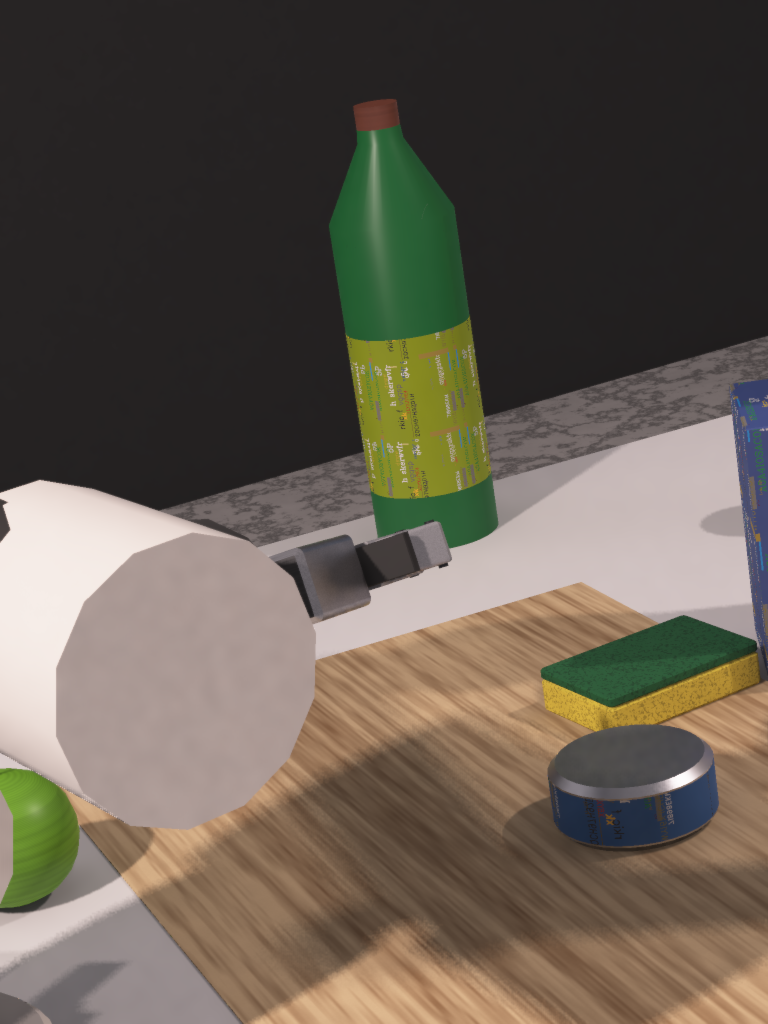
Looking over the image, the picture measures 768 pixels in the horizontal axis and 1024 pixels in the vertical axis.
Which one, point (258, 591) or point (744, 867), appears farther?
point (744, 867)

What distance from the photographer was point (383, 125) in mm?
1623

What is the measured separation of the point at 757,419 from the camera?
1.324 m

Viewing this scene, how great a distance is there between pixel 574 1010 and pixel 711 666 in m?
0.338

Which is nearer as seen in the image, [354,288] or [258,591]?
[258,591]

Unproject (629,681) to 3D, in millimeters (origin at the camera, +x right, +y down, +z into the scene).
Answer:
(137, 95, 1333)

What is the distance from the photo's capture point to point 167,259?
4088 mm

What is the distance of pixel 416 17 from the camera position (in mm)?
4208

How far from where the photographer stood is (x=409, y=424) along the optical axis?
165.7 cm

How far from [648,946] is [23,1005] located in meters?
0.285

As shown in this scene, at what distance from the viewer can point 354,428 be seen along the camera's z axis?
4.321 m

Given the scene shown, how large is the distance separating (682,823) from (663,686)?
6.08 inches

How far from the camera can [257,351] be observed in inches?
165.42

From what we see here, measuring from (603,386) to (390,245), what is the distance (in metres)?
2.934

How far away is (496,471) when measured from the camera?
4104 mm

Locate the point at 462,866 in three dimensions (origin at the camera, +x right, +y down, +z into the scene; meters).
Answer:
(0.040, 0.179, 1.205)

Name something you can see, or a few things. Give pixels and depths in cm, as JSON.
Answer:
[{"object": "bottle", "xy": [410, 338], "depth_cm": 163.7}]

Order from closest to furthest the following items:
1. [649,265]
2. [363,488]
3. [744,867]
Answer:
[744,867]
[363,488]
[649,265]
